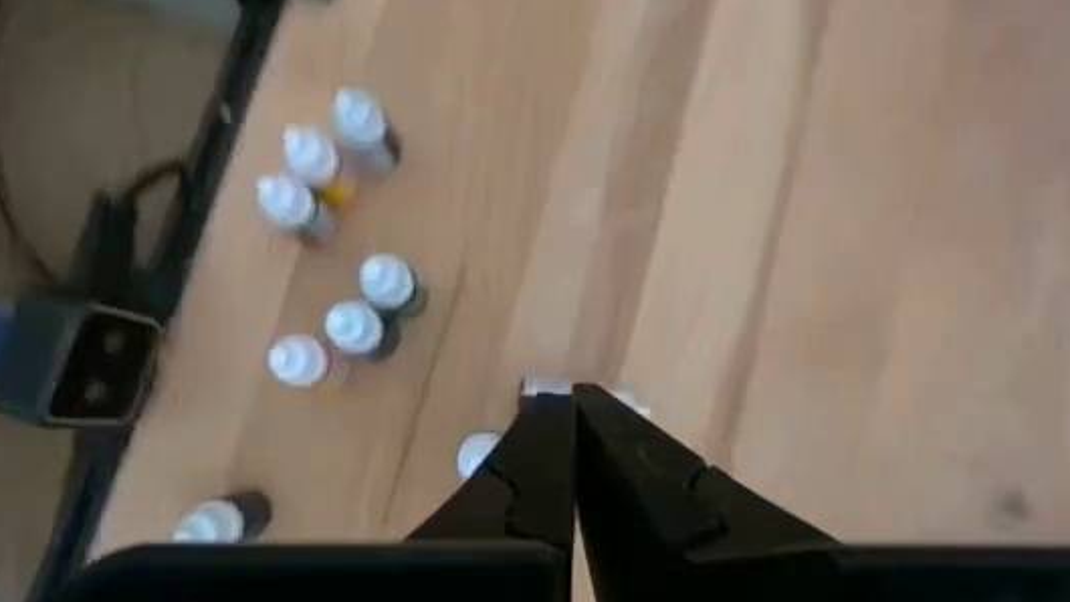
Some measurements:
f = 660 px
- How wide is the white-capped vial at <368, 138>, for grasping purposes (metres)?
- 0.019 m.
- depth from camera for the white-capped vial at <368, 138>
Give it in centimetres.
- 24.3 cm.
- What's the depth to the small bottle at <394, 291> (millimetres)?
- 228 mm.
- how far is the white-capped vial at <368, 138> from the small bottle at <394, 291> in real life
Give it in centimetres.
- 6.0 cm.
